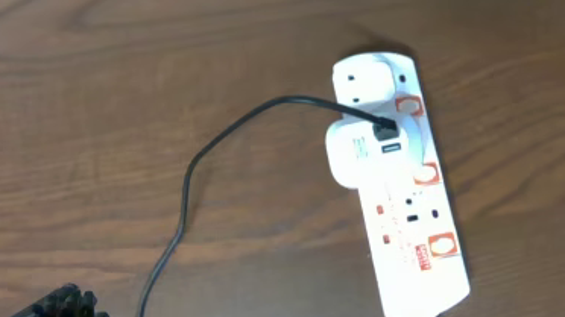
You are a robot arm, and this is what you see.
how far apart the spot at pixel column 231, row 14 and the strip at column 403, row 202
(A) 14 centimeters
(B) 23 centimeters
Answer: B
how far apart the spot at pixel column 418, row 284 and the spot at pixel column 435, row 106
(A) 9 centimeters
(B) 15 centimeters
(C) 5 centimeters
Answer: B
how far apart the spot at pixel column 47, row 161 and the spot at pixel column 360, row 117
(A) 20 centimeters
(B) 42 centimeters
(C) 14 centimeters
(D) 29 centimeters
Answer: D
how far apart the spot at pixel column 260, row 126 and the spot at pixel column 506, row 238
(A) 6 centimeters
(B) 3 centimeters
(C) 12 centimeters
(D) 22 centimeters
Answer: D
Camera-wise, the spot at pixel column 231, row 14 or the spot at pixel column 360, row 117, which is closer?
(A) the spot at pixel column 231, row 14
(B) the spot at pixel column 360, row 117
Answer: B
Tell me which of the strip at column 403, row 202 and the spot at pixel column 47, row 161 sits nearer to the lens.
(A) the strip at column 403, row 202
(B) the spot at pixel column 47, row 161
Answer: A
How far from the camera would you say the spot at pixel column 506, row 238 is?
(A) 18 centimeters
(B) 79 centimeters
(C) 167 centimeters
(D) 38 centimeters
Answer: D
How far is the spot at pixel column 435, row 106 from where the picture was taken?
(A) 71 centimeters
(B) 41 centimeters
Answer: B
